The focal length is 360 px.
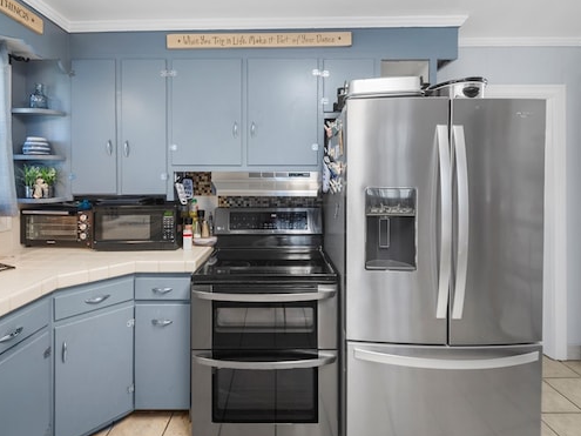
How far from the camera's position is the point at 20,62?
7.75 feet

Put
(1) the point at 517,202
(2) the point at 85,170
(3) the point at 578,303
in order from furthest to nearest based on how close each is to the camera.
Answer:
(3) the point at 578,303 → (2) the point at 85,170 → (1) the point at 517,202

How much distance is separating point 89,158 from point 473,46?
9.62ft

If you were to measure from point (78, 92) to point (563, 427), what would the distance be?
3652mm

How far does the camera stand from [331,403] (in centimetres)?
190

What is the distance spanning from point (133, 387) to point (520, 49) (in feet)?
11.7

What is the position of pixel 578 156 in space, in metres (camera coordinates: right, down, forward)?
(2.24, -0.48, 2.81)

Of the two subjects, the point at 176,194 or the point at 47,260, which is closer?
the point at 47,260

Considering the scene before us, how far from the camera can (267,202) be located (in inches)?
105

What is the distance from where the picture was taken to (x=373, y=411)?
5.81 ft

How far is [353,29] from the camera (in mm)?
2356

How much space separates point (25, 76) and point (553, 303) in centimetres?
420

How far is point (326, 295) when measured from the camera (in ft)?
6.14

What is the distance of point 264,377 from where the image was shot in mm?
1885

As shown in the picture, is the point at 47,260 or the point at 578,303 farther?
the point at 578,303

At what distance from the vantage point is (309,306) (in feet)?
6.22

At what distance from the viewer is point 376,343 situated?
1763mm

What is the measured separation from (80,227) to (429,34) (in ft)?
8.59

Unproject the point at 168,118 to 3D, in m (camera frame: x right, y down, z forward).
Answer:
(-0.82, -0.67, 2.40)

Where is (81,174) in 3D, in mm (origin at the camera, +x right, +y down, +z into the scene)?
(-1423, -297, 2425)

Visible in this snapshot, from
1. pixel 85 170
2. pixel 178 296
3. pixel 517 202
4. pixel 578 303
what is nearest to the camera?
pixel 517 202

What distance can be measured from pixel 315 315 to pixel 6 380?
1.35 metres

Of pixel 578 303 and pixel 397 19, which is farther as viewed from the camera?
pixel 578 303
